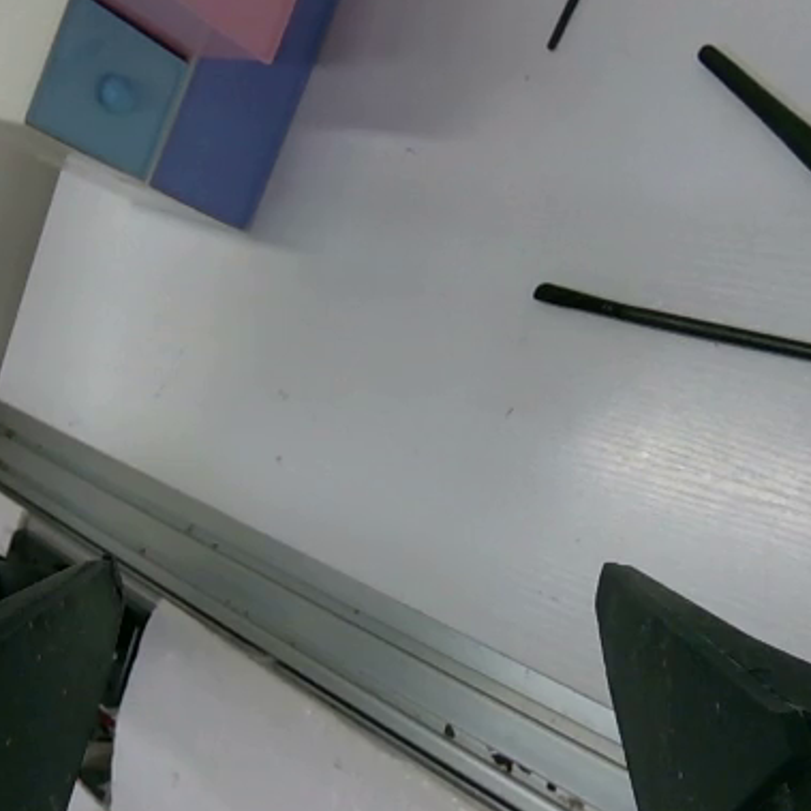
Question: How far would I have to move to get from the blue drawer at x=108, y=88 to the pink drawer at x=208, y=9 in a straight line?
A. 1.7 in
B. 4.8 in
C. 2.4 in
D. 3.4 in
Answer: D. 3.4 in

Question: Give your best guess for how wide the blue drawer at x=108, y=88 is.
A. 1.4 in
B. 11.3 in
C. 2.8 in
D. 5.6 in
Answer: C. 2.8 in

Question: Tell me the distance from the camera to the blue drawer at x=108, y=88.
A. 40.4 in
B. 18.4 in
Answer: B. 18.4 in

Question: what depth is the pink drawer at x=208, y=9 at
A. 16.3 in
B. 10.4 in
Answer: A. 16.3 in

